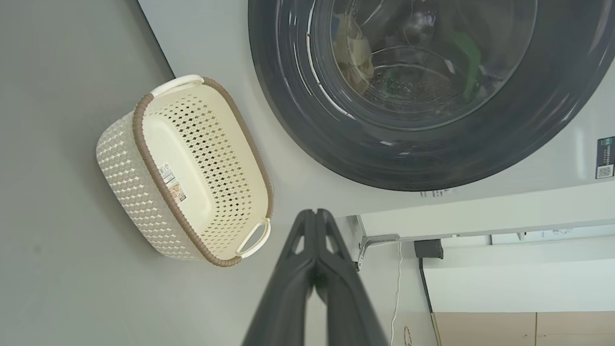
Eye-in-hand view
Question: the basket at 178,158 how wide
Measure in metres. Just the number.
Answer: 0.238

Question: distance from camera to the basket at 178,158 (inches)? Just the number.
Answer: 21.8

